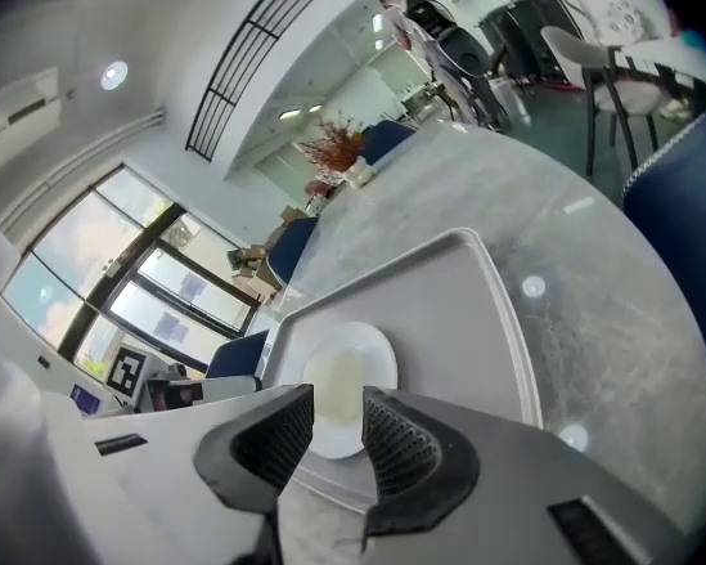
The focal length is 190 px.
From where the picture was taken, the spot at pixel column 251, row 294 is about 359.2 cm away.
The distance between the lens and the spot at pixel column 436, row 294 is 20.0 cm.
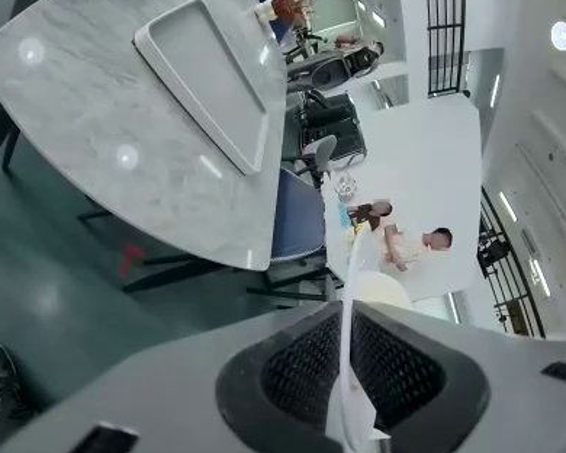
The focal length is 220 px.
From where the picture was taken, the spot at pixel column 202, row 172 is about 41.5 cm away.
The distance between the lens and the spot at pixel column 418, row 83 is 336.0 cm.
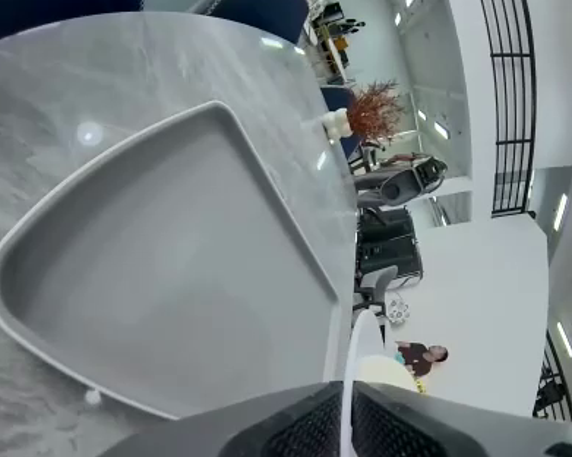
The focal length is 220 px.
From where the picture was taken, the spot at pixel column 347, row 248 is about 64.0 cm away.
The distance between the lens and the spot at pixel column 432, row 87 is 371.8 cm.
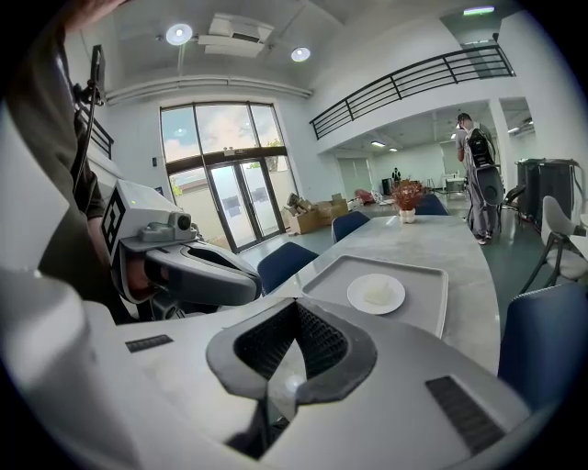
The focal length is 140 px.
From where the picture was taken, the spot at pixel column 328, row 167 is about 494.4 cm away.
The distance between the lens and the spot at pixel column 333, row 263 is 52.4 cm.
